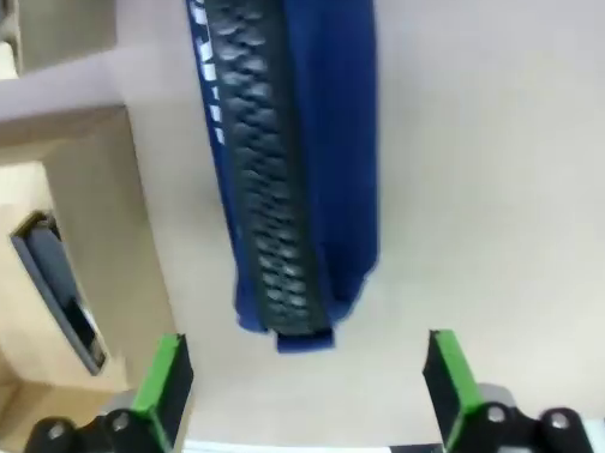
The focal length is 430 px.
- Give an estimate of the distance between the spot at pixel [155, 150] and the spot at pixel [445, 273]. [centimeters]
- About 19.1 centimeters.
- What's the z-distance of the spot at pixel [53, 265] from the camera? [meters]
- About 0.235 meters.
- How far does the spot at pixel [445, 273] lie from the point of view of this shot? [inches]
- About 10.4 inches.
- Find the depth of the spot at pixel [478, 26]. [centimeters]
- About 19.2 centimeters.
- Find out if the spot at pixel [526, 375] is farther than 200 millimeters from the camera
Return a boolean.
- True
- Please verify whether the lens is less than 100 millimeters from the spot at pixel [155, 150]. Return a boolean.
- False
